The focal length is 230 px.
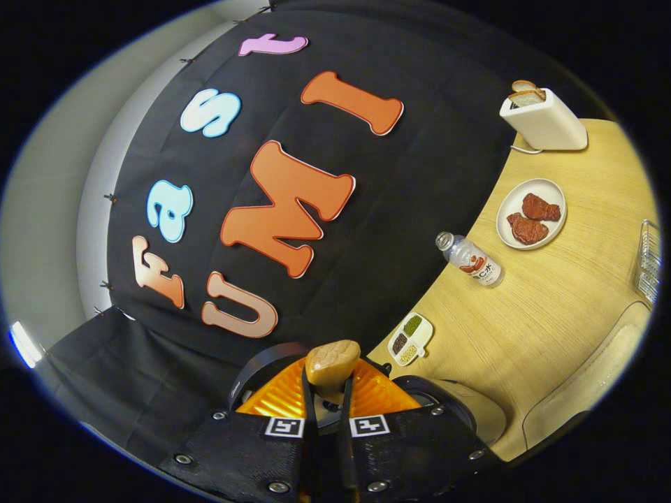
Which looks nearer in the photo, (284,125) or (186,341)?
(284,125)

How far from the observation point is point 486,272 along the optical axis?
0.39 meters

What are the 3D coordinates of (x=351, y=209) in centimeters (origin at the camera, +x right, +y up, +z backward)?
(4.4, 13.2, -59.9)

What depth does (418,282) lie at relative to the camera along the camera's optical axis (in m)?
0.68

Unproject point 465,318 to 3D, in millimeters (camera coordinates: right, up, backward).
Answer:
(323, -183, -459)

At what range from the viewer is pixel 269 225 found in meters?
0.62

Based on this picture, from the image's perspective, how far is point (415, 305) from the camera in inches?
27.72

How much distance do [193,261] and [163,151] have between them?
484 millimetres

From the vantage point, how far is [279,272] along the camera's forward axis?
679mm

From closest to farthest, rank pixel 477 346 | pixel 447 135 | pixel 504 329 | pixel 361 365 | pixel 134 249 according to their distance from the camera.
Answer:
pixel 361 365 → pixel 504 329 → pixel 477 346 → pixel 447 135 → pixel 134 249

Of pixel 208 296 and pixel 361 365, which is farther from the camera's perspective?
pixel 208 296

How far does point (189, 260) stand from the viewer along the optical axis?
0.68 m

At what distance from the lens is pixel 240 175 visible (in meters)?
0.57

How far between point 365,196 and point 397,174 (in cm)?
11.6

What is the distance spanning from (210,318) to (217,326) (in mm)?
69

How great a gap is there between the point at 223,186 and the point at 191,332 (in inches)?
31.42

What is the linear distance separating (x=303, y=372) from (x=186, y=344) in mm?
1135

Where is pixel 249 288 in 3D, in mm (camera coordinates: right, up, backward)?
(-292, -141, -705)

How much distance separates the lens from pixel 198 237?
0.64 meters

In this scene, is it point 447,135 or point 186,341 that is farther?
point 186,341

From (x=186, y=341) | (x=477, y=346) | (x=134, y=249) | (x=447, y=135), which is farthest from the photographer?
(x=186, y=341)

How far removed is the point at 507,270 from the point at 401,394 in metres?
0.48

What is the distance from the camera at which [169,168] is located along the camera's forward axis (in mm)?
555
